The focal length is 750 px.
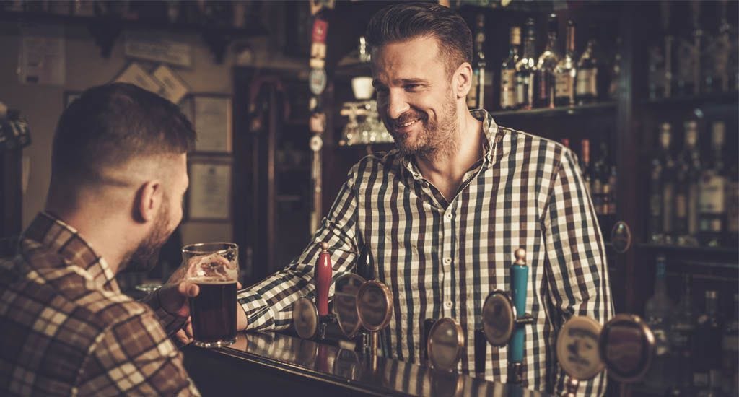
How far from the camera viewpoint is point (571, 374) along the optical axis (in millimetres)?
1134

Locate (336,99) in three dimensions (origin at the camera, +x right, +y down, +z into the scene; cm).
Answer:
(-19, -58, 435)

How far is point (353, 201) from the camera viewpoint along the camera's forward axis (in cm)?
198

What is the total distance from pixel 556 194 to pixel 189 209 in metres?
4.60

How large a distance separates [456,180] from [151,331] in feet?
3.25

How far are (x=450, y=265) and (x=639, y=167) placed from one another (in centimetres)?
142

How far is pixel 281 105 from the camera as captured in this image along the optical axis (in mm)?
6035

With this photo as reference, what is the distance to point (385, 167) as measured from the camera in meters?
1.98

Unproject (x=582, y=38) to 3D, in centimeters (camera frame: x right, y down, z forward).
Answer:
(93, -70, 327)

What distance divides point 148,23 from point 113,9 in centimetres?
25

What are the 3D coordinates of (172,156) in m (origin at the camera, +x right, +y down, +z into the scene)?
(-0.32, -0.07, 1.21)

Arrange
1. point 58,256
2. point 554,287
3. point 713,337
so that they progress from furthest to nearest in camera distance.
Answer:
point 713,337, point 554,287, point 58,256

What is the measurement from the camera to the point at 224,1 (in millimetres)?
5703

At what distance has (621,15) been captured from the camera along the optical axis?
9.49ft

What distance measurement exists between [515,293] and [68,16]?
15.7 feet

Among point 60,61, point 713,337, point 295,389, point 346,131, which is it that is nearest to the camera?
point 295,389

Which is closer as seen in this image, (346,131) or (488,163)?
(488,163)

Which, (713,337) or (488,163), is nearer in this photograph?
(488,163)

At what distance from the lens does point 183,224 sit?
588 cm

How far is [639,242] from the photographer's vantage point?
9.56ft

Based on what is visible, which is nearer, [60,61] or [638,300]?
[638,300]

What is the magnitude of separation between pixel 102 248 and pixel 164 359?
213 millimetres

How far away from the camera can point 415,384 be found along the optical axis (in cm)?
126
